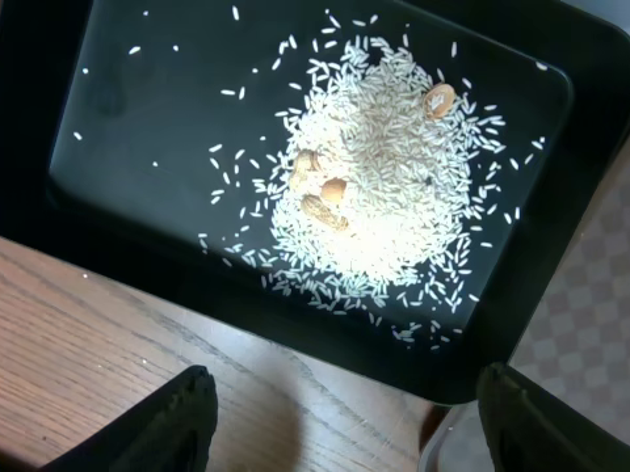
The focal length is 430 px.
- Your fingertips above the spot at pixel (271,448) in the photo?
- Yes.
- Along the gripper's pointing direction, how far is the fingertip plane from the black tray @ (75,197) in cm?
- In the gripper's forward direction, the gap from the tips to the black tray measures 14.7 centimeters.
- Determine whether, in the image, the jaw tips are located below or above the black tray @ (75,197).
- The jaw tips appear below the black tray @ (75,197) in the image.
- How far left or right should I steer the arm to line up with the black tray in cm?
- The off-center distance of the black tray from the gripper centerline is 14.7 centimeters to the left.
